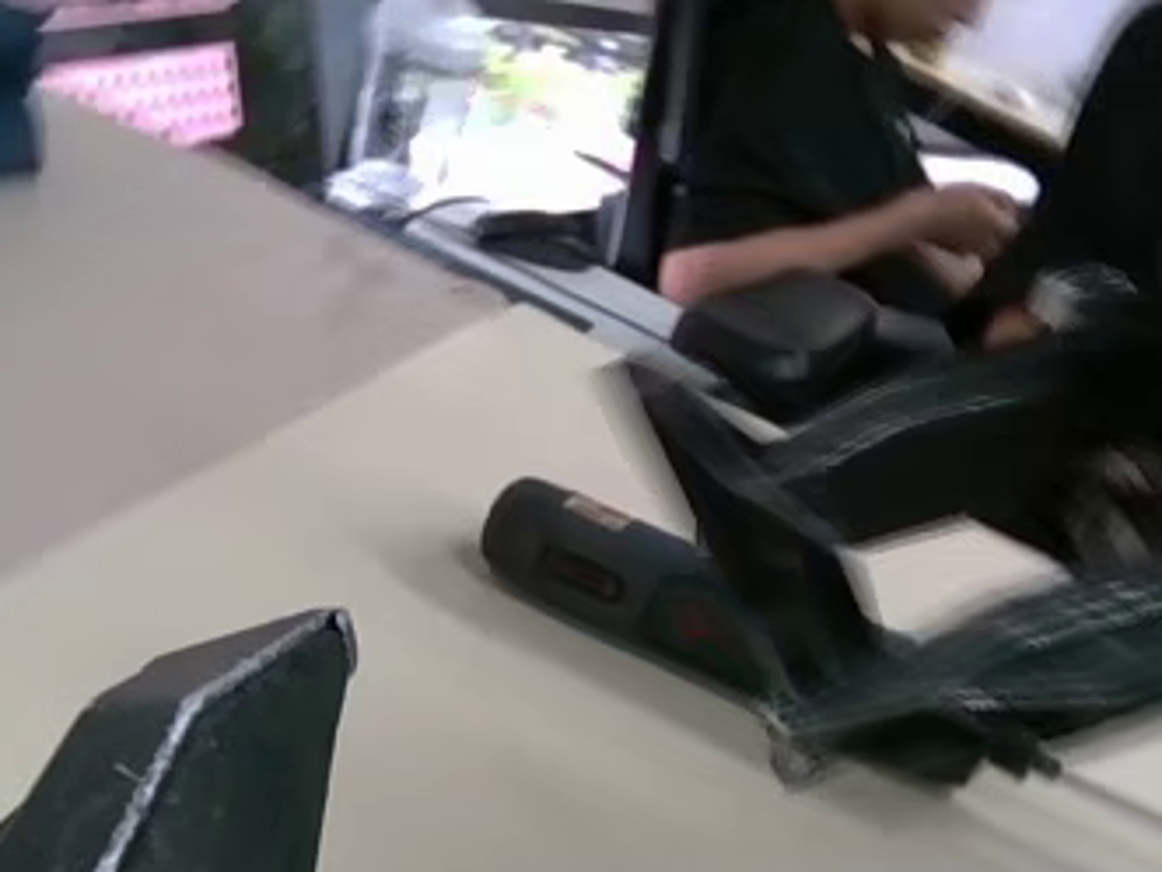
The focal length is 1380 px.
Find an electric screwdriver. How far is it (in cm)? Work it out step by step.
Location: (628, 579)
Opposite edges: (612, 639), (660, 530)
Apparent size = sqrt((660 - 612)^2 + (639 - 530)^2) = 119 px
Real size ≈ 3.6 cm
Distance from the camera = focal length * real size / apparent size = 1380 * 3.6 / 119 = 41.7 cm
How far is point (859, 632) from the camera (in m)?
0.155
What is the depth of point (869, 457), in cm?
17.5
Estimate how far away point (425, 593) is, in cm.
41.4
